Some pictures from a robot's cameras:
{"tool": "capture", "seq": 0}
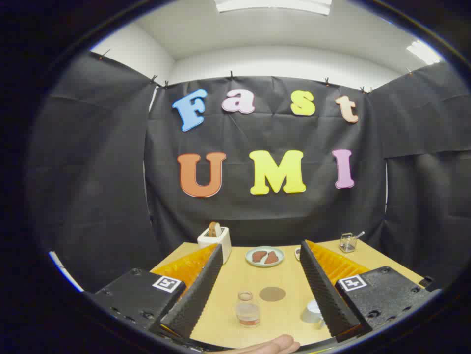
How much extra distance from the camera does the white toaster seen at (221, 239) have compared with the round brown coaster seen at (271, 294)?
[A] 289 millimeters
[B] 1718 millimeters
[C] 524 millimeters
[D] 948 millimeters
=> [A] 289 millimeters
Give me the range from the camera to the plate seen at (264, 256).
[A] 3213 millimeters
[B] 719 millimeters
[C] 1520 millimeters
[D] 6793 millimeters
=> [B] 719 millimeters
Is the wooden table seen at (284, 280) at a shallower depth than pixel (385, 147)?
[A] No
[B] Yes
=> [B] Yes
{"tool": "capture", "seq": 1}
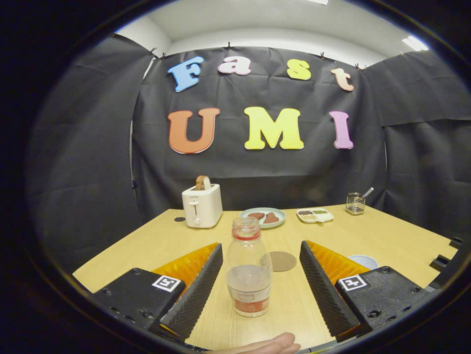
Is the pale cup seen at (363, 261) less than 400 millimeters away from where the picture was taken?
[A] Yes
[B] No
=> [A] Yes
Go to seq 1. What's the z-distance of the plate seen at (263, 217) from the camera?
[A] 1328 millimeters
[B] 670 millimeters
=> [B] 670 millimeters
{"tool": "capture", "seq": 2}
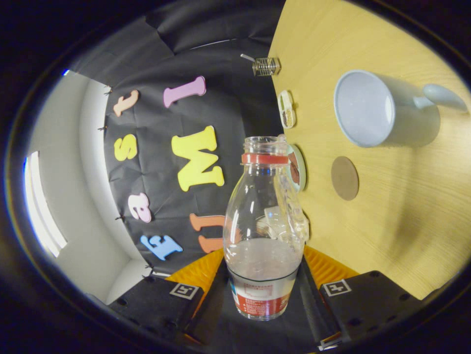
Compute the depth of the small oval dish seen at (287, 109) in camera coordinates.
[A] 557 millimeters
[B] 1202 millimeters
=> [A] 557 millimeters
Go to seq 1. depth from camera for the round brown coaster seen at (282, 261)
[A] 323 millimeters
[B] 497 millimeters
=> [A] 323 millimeters
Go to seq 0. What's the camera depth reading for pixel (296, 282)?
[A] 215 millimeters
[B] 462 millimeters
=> [B] 462 millimeters
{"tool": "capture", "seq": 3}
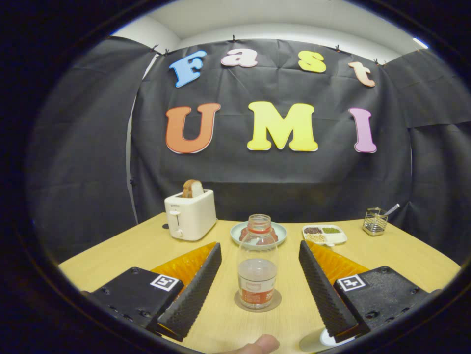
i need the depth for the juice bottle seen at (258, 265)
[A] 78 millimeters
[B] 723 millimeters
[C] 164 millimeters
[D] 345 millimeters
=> [C] 164 millimeters
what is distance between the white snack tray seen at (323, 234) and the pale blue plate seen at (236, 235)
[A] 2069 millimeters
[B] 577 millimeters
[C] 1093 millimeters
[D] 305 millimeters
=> [D] 305 millimeters
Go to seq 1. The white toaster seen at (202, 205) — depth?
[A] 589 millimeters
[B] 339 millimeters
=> [A] 589 millimeters
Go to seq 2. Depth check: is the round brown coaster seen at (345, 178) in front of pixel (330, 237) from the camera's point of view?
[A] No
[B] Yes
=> [B] Yes
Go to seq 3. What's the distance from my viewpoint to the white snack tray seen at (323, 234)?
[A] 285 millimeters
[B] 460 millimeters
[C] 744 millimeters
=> [B] 460 millimeters
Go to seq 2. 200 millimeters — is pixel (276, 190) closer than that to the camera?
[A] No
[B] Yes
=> [B] Yes
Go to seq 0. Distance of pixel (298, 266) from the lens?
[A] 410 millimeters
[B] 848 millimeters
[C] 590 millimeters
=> [C] 590 millimeters
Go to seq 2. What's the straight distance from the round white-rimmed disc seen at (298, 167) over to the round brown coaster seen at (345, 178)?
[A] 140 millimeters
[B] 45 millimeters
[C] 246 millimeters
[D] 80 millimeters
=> [C] 246 millimeters
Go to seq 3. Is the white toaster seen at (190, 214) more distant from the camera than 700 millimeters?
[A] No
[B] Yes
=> [A] No
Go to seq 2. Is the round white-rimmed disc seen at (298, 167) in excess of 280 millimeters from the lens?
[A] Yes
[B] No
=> [A] Yes
